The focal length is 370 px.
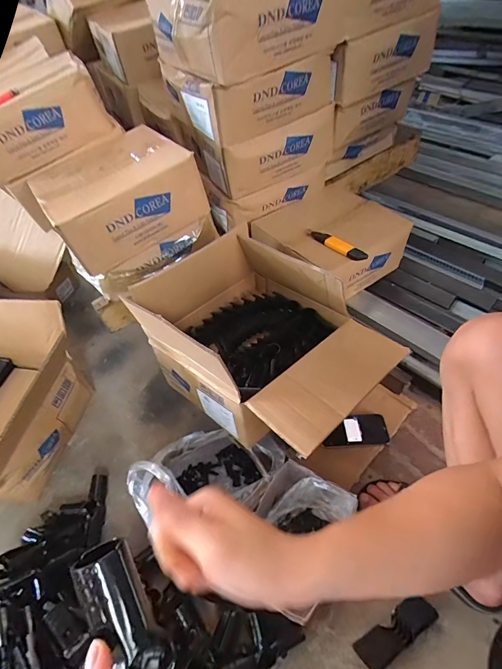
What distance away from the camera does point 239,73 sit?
2.420ft

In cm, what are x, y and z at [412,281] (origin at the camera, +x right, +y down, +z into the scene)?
(44.1, -14.5, 100.1)

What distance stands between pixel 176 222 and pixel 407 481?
74.6 cm

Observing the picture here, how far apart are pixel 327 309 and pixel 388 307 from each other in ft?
0.726

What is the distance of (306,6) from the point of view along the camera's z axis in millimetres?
755

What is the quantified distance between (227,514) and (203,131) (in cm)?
85.9

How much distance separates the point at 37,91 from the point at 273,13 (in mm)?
537

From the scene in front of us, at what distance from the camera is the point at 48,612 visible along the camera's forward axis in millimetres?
555

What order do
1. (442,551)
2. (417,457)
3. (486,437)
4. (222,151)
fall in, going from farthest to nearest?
1. (222,151)
2. (417,457)
3. (486,437)
4. (442,551)

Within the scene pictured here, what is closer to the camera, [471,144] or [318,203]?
[318,203]

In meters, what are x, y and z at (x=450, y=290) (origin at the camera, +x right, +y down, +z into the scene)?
(0.530, -0.117, 0.970)

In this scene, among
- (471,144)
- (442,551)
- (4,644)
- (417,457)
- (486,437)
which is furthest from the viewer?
(471,144)

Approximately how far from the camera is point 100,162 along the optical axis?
88.6cm

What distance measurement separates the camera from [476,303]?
956 mm

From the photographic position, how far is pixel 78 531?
2.286 feet

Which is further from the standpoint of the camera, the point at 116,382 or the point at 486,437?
the point at 116,382

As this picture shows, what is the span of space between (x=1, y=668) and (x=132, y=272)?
0.709 meters

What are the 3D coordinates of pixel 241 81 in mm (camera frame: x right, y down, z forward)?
(-20, -518, 749)

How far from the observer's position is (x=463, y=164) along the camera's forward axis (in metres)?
1.528

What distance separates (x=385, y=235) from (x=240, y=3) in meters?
0.583

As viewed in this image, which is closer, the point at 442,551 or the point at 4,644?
the point at 442,551

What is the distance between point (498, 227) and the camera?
3.976ft

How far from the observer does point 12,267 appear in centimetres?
110.4
